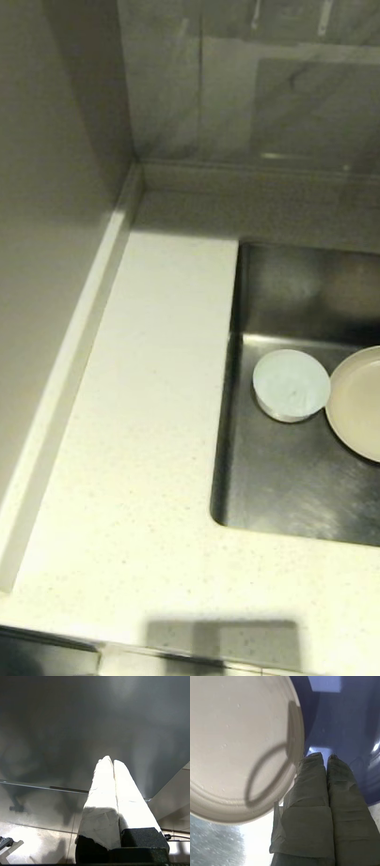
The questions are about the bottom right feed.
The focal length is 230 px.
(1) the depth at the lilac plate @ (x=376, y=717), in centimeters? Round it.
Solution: 25 cm
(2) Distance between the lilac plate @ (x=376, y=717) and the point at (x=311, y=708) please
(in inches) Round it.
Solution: 3 in
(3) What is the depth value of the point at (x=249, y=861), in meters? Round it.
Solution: 0.31 m
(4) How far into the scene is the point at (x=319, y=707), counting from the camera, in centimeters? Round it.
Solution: 26 cm
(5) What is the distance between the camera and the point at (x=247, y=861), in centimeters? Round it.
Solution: 31 cm
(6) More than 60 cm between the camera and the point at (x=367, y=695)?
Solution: no
